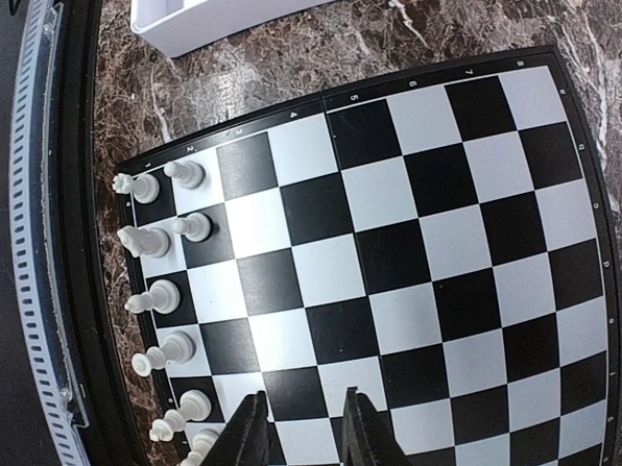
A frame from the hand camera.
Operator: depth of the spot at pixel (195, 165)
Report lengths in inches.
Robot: ~7.5 in.
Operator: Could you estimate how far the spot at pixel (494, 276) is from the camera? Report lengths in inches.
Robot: ~6.3 in.
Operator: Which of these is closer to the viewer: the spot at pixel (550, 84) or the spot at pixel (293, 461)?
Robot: The spot at pixel (550, 84).
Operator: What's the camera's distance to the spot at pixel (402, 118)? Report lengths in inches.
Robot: ~6.7 in.
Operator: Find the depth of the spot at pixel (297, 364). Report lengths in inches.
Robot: ~7.0 in.
